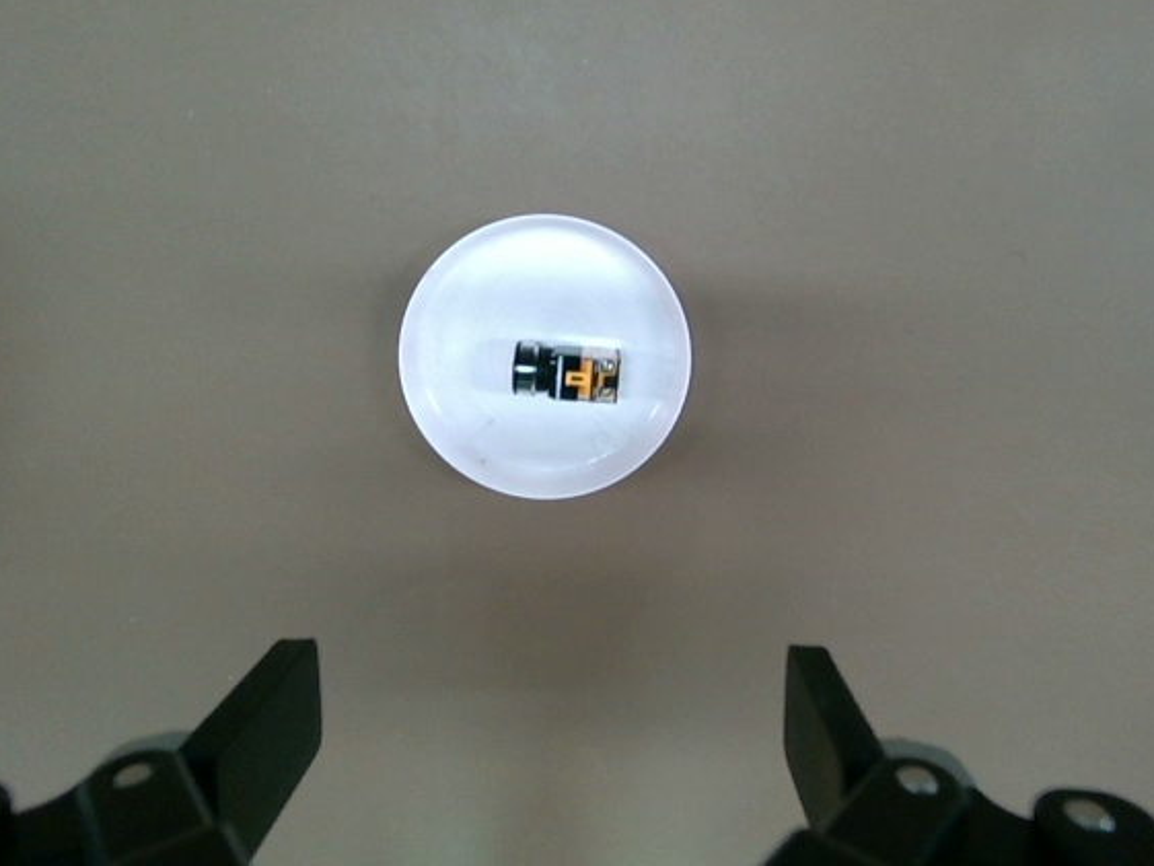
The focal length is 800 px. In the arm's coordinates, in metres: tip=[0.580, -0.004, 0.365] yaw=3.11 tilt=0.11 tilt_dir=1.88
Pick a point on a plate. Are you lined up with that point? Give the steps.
Plate: at (554, 280)
Spot straight below the gripper: (569, 348)
Offset right in the image ≈ -0.009 m
Offset up in the image ≈ 0.043 m
Image right, in the arm's axes = (cos(yaw), sin(yaw)) = (cos(3.11), sin(3.11)) = (-1.000, 0.032)
Image up, in the arm's axes = (-sin(yaw), cos(yaw)) = (-0.032, -1.000)
Move = offset right × image right + offset up × image up = -0.009 × (-1.000, 0.032) + 0.043 × (-0.032, -1.000) = (0.008, -0.043) m
Target = tip + move = (0.580, -0.004) + (0.008, -0.043) = (0.588, -0.047) m
Length of the move = √(0.008² + (-0.043)²) = 0.044 m
Lined up (within 0.02 m)? 0.044 ≥ 0.02, so no
